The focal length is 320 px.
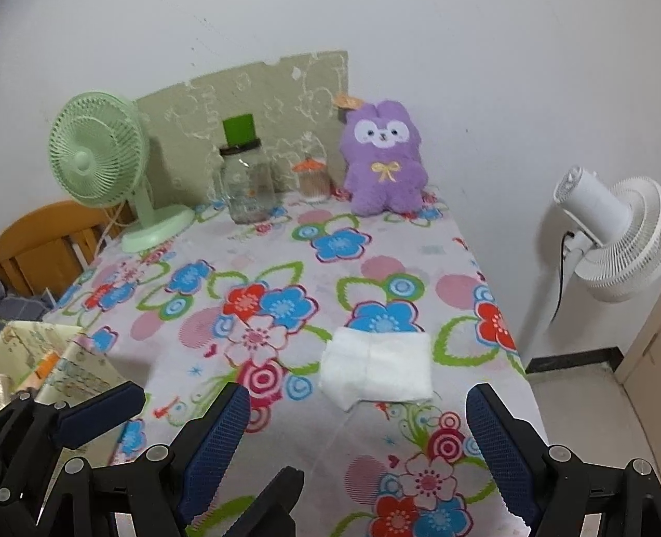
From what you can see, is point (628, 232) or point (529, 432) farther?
point (628, 232)

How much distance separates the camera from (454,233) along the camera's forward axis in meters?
0.444

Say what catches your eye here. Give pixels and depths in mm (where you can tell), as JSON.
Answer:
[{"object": "clear glass jar", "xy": [247, 180]}, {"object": "flowered tablecloth", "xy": [267, 279], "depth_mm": 400}, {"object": "small orange-lidded jar", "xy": [312, 178], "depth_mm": 560}, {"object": "pale green plastic fan", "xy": [103, 165], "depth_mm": 406}, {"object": "plush purple bunny", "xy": [383, 157], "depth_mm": 489}, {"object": "folded white cloth", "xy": [377, 365], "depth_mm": 236}]

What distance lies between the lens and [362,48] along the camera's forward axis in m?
0.490

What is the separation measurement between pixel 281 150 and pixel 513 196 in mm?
509

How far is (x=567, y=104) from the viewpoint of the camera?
47.7cm

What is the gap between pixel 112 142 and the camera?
392 millimetres

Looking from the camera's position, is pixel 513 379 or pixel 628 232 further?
pixel 628 232

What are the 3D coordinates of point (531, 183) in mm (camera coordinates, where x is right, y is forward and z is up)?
(442, 596, 203)

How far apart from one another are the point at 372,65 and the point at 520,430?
0.612 m

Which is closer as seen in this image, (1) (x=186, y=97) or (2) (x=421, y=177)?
(2) (x=421, y=177)

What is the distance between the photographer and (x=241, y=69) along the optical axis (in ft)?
1.711

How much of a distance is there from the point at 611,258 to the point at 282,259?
1.929 feet

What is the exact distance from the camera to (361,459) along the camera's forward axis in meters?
0.198

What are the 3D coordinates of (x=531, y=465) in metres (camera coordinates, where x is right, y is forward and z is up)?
(0.048, 0.055, -0.046)

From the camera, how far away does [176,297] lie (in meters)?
0.396

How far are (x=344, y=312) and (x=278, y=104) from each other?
0.451 m

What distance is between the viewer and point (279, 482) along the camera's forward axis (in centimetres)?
8.9
